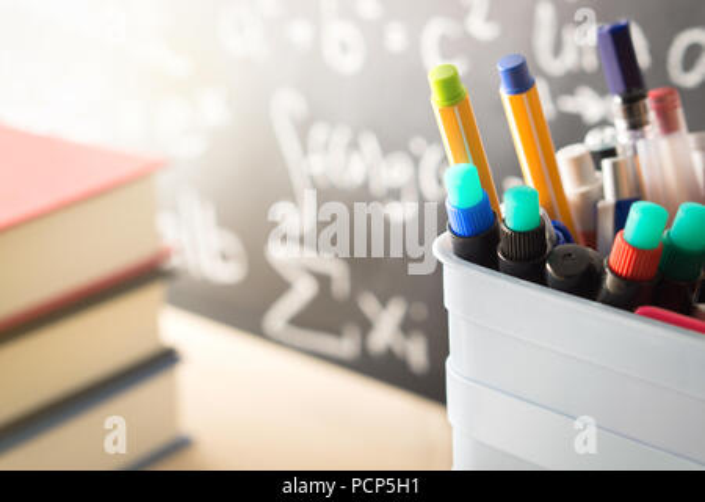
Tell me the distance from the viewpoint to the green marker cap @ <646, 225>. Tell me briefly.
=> The depth is 464 millimeters.
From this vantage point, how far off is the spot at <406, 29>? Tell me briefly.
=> The spot at <406, 29> sits about 697 millimeters away.
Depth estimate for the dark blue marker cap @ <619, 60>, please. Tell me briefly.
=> Depth: 500 millimeters.
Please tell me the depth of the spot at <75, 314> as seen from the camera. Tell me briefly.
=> I'd say 657 millimeters.
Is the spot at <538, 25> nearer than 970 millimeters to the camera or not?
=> yes
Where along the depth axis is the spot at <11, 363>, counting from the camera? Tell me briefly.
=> Maybe 635 millimeters.
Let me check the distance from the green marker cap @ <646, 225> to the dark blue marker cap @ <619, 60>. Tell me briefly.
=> I'd say 67 millimeters.
